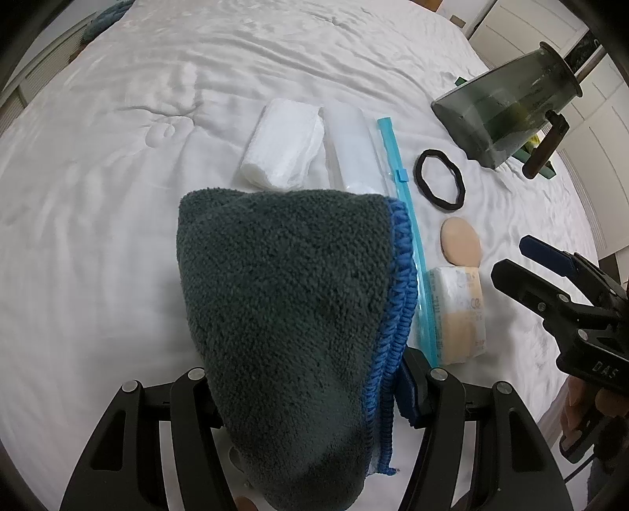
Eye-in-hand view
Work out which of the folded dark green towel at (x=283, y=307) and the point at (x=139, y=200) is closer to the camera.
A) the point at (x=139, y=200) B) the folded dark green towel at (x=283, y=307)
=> B
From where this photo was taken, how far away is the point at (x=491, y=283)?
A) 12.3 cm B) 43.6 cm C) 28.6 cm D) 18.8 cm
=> D
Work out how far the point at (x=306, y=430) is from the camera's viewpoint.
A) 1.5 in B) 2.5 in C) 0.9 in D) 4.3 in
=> B
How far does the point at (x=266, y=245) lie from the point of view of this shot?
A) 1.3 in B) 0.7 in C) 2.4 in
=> C
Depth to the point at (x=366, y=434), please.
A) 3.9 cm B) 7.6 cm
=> B
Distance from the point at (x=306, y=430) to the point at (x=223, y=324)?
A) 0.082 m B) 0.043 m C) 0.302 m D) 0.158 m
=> B
